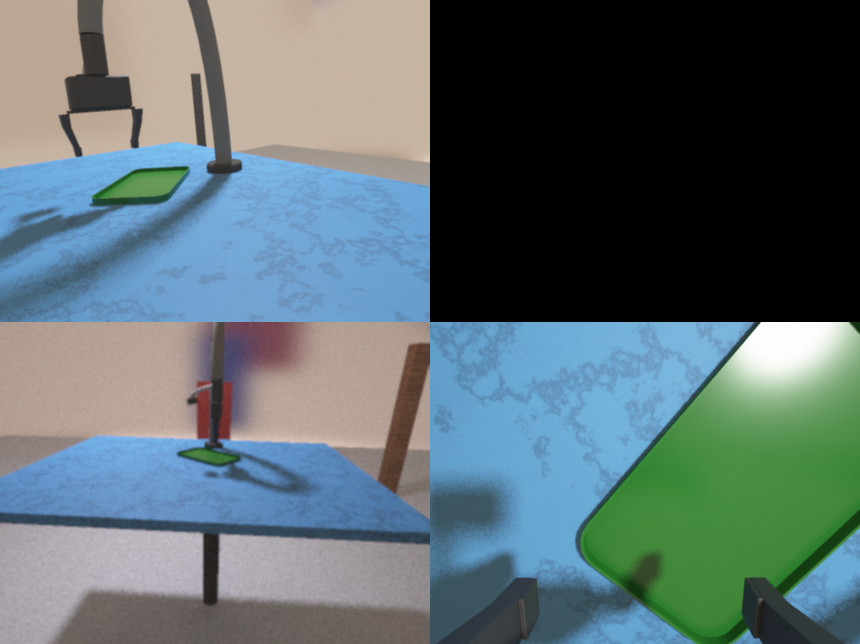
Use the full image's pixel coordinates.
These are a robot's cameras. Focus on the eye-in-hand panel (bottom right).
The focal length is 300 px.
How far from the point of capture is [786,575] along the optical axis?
0.241m

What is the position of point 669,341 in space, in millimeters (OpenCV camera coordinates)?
(17, -95, 202)

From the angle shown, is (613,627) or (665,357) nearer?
(665,357)

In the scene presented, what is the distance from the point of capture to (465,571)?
0.242 m

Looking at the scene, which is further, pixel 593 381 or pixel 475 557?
pixel 475 557

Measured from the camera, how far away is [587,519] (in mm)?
232

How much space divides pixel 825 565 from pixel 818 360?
156mm

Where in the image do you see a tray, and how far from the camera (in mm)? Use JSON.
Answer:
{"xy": [741, 483], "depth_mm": 222}

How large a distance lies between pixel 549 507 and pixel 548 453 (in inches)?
1.62

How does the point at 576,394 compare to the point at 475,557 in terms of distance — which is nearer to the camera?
the point at 576,394

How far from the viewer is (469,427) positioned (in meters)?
0.215

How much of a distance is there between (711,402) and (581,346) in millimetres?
95

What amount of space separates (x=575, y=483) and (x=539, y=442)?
0.128 ft

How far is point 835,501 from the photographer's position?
22.6 cm

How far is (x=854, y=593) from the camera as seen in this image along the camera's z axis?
24.8cm

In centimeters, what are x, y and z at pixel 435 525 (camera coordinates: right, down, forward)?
(-16.2, 3.3, 23.3)

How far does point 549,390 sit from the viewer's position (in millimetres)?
209

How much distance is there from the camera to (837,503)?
226 millimetres
